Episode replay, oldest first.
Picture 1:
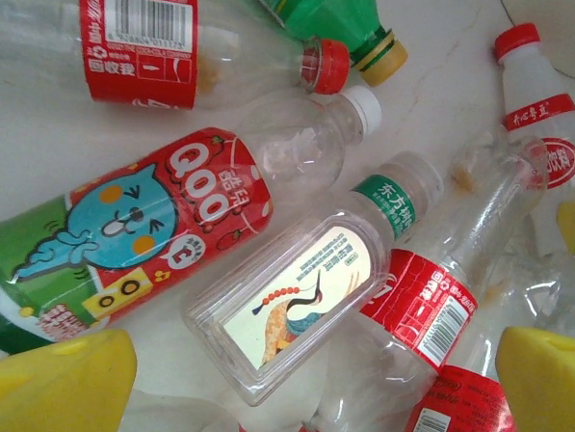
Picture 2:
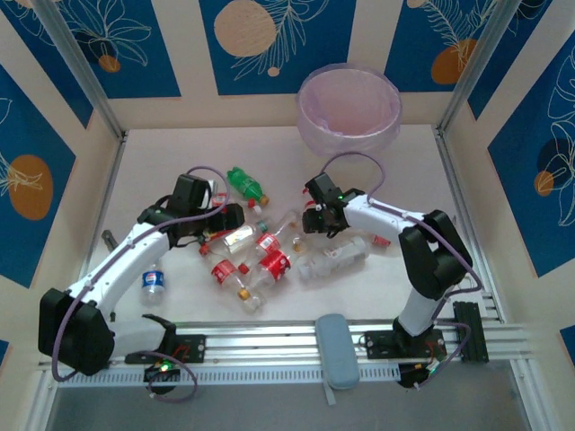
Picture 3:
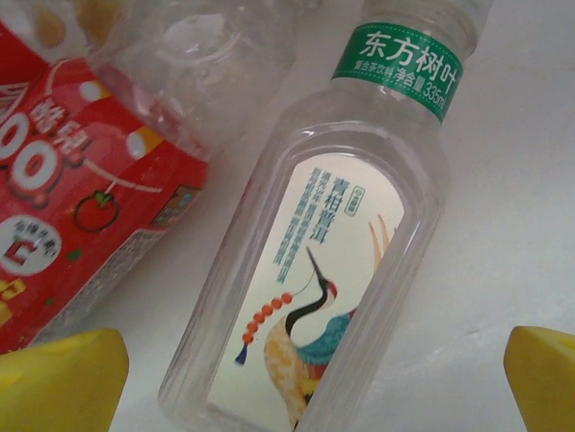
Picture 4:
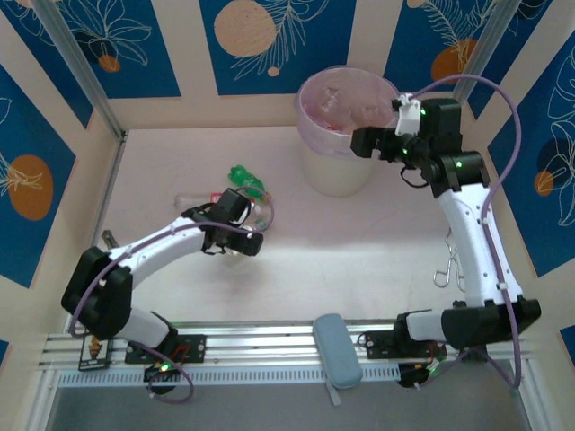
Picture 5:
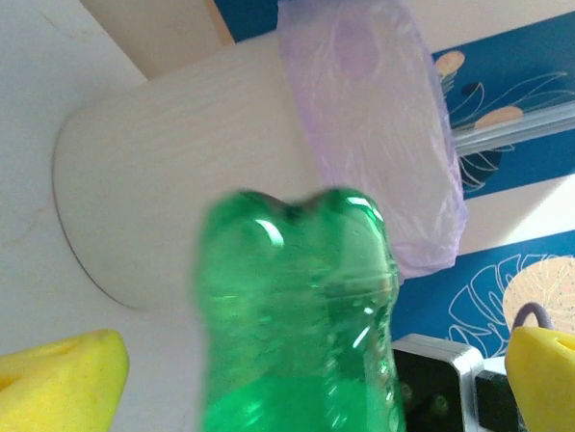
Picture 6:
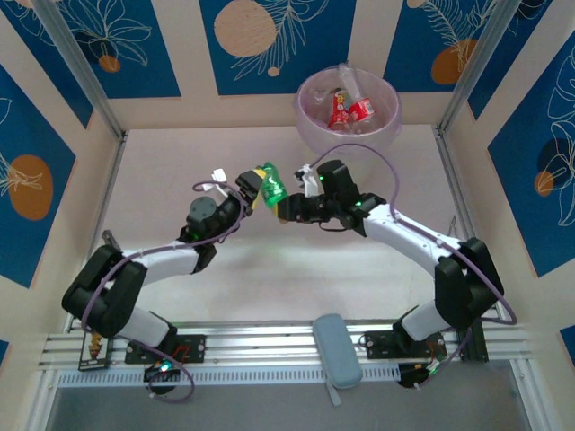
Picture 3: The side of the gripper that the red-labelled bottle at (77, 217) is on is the left.
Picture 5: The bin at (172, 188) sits 0.217 m from the gripper's fingertips.
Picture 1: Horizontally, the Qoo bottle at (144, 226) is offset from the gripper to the left.
